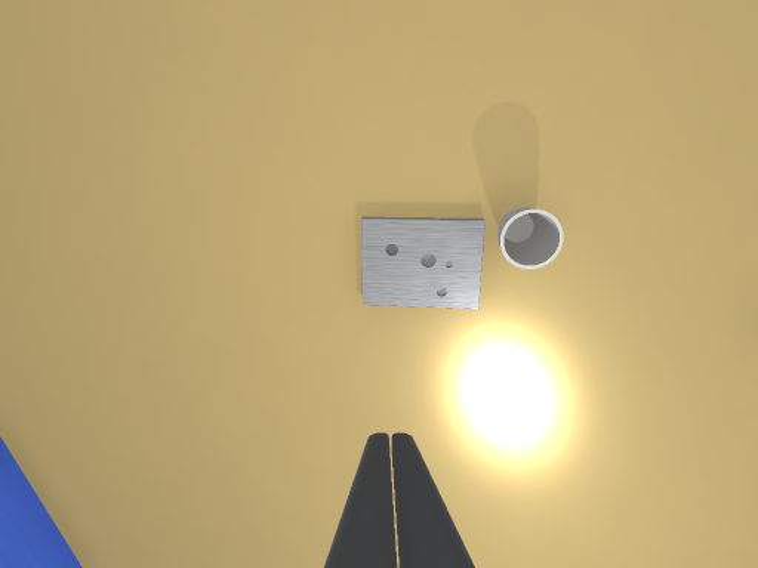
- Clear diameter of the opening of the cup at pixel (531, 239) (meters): 0.043 metres
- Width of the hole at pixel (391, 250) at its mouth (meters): 0.012 metres
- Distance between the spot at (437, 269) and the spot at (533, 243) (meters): 0.090 metres
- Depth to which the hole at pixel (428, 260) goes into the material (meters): 0.007 metres
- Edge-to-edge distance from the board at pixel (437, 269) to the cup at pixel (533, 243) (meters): 0.012 metres
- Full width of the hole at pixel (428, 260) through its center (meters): 0.014 metres
